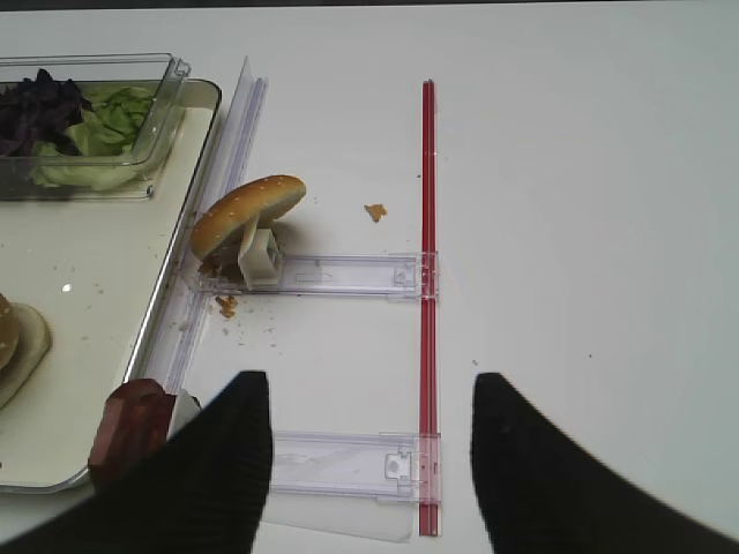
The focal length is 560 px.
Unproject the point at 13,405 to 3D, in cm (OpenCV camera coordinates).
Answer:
(-22.9, 9.3, 36.2)

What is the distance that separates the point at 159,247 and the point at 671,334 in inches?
14.56

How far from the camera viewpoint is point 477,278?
406mm

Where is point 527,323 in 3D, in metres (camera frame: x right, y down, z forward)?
(0.105, 0.043, 0.382)

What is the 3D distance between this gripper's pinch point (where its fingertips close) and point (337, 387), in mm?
248

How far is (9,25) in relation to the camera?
642 mm

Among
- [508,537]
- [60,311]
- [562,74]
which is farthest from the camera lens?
[562,74]

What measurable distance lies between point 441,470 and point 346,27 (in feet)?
1.554

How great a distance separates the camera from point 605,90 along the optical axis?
0.526 meters

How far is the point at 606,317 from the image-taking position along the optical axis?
382 millimetres

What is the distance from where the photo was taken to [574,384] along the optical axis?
1.164 ft

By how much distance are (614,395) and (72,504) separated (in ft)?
1.073

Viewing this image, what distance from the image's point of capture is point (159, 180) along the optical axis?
18.86 inches

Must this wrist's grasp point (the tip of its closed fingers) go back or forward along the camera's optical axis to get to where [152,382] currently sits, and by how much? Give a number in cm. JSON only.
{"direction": "forward", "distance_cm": 20.4}

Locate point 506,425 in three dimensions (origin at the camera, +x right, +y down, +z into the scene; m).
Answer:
(0.022, 0.027, 0.093)

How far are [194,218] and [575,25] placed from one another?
43.5 centimetres

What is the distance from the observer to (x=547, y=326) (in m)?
0.380

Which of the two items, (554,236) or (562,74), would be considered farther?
(562,74)

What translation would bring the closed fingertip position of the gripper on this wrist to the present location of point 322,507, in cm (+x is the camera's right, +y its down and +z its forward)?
(-2.8, 10.6, 19.9)

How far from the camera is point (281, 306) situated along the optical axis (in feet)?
1.312

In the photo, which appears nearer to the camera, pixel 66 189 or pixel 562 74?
pixel 66 189

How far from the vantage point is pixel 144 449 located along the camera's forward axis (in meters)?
0.289

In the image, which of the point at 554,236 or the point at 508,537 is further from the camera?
the point at 554,236

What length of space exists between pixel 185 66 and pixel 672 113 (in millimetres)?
437

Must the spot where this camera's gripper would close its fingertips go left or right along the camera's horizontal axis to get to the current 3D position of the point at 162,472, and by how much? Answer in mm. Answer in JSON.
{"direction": "left", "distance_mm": 29}

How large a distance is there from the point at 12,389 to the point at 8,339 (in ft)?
0.122

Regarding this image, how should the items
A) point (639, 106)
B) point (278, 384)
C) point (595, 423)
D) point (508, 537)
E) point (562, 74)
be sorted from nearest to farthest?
1. point (508, 537)
2. point (595, 423)
3. point (278, 384)
4. point (639, 106)
5. point (562, 74)
